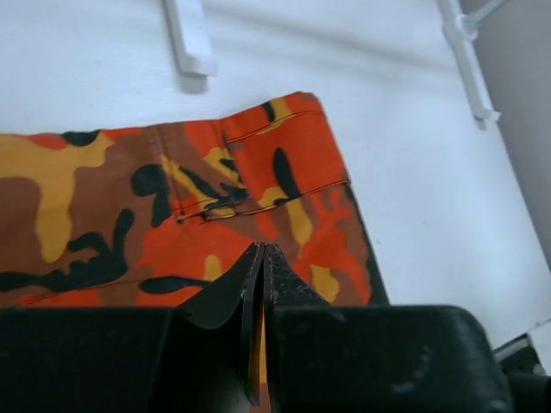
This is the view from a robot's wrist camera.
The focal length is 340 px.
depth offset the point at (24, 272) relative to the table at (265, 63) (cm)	-18.5
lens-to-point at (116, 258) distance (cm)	22.6
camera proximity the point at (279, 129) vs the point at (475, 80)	point at (279, 129)
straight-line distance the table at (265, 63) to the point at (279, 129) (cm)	11.9
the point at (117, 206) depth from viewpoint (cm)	24.5
